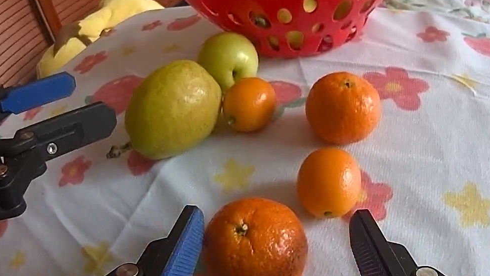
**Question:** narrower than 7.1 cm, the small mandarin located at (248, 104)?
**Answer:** yep

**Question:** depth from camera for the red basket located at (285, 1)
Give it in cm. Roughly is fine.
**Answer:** It's roughly 20 cm from the lens.

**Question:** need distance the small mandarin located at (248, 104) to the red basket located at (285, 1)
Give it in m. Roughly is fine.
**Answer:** Roughly 0.07 m in a straight line.

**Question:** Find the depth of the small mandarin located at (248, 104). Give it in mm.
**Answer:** The camera is 196 mm from the small mandarin located at (248, 104).

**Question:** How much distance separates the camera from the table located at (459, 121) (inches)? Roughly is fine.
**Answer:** Approximately 8 in.

